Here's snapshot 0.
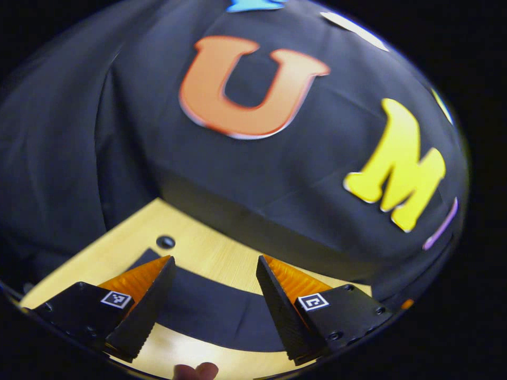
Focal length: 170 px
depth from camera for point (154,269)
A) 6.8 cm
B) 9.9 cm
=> B
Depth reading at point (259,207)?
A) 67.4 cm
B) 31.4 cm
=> B
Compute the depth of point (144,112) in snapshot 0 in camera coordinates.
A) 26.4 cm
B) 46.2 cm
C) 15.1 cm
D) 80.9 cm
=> A
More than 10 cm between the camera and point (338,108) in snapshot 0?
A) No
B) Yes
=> B
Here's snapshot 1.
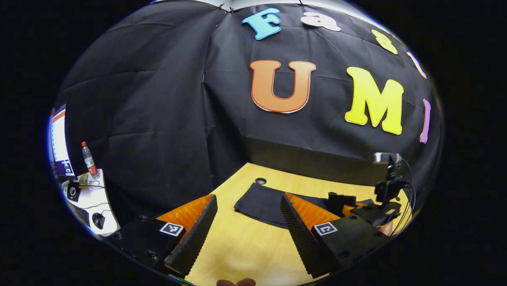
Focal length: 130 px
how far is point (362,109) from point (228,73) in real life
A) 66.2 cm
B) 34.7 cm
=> A
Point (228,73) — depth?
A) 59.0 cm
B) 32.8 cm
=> A
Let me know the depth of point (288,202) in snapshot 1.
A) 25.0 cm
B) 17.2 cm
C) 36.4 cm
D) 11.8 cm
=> D
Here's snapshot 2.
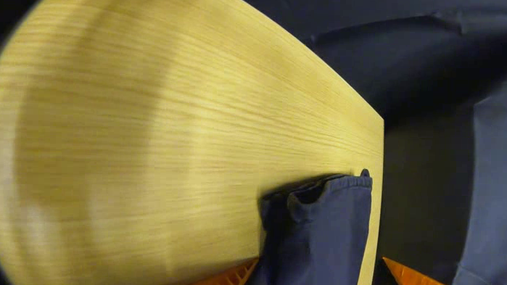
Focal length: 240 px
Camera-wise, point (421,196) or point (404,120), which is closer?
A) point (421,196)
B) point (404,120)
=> A
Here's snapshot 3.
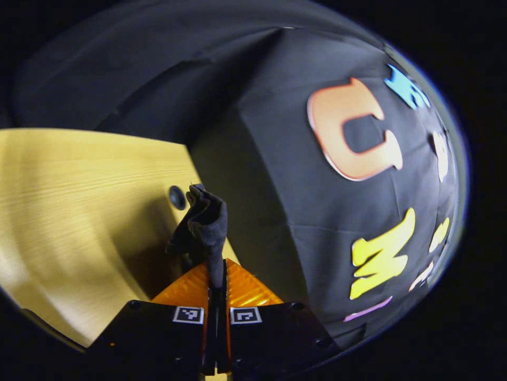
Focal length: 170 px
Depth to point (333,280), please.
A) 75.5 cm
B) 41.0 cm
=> B
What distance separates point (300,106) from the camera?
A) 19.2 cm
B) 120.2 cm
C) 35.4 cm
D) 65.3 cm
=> C
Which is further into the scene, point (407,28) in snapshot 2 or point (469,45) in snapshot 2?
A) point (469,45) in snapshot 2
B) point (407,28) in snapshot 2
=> B
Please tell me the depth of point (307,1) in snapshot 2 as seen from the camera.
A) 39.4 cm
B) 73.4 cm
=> A
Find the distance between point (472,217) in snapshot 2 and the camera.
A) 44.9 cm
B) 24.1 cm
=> B
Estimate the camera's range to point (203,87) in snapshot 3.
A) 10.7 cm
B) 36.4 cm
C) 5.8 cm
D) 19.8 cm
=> B
